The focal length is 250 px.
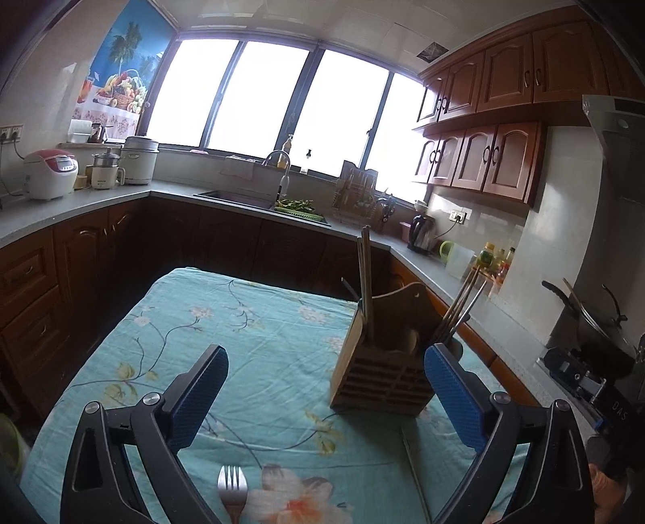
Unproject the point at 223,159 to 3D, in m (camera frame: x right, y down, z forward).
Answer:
(-0.713, -0.833, 1.592)

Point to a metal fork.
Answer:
[233, 494]

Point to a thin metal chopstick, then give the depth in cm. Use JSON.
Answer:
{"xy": [415, 476], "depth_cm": 21.8}

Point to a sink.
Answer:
(242, 198)

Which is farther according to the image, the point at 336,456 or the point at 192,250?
the point at 192,250

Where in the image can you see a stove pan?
(589, 323)

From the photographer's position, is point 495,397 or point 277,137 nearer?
point 495,397

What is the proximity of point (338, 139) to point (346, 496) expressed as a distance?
1934 mm

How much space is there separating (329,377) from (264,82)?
2.029m

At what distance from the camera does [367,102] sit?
1.585 meters

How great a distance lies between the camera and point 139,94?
43.02 inches

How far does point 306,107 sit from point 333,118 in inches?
8.67

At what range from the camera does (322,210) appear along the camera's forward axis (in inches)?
69.32

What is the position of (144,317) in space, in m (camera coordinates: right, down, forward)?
(-0.283, 0.064, 0.330)

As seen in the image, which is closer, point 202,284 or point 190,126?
point 202,284

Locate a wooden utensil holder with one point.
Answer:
[383,375]

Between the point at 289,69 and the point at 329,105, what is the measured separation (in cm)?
44.8

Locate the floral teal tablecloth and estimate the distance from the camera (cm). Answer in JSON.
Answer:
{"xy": [258, 347], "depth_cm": 36.8}

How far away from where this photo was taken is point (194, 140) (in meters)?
1.617

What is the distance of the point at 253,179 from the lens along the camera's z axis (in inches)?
65.75

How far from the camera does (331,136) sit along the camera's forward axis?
1.670 m

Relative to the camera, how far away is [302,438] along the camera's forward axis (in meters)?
0.250

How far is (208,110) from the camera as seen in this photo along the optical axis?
60.73 inches
